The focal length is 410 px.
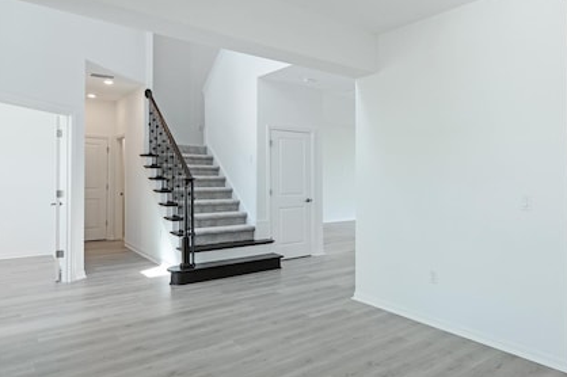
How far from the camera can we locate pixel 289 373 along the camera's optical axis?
284cm

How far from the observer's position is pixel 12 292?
17.3ft

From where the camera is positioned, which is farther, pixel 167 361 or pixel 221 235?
pixel 221 235

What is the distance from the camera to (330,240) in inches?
335

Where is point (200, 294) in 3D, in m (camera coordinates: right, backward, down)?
(-0.91, -4.84, 1.21)

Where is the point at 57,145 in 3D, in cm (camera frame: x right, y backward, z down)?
(-288, -578, -56)

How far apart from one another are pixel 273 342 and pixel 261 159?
3710 mm

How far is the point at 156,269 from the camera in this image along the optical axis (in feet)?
20.5

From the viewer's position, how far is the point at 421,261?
3721 mm

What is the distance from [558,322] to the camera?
2638mm

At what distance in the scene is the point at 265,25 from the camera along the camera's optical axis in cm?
334

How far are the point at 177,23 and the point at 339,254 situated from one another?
16.4ft

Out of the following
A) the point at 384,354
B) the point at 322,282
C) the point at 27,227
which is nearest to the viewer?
the point at 384,354

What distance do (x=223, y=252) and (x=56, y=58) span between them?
3.23 metres

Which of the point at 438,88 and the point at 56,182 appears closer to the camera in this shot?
the point at 438,88

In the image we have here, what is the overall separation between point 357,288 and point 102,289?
3.03 m

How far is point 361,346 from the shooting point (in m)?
3.21

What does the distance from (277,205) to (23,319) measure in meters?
3.59

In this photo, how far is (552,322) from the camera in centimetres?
267

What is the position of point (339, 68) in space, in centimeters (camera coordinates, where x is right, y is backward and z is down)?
(57, -397, -119)

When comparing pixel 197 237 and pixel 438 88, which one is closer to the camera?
pixel 438 88

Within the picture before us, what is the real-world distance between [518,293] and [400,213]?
1.33m

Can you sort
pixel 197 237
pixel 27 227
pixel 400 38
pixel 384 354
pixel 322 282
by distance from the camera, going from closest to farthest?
pixel 384 354, pixel 400 38, pixel 322 282, pixel 197 237, pixel 27 227
